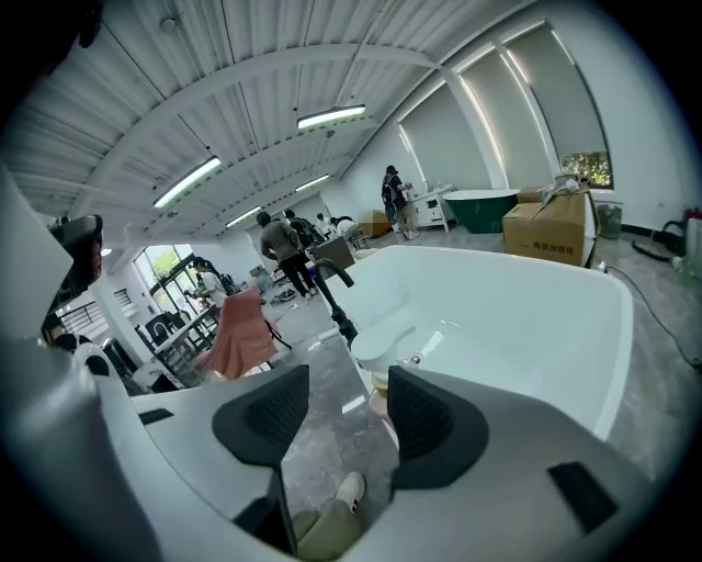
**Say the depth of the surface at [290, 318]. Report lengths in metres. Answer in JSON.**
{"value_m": 2.51}

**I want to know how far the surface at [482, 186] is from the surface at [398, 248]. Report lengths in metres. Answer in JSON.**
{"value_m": 2.51}

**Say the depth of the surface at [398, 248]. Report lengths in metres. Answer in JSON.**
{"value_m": 1.25}

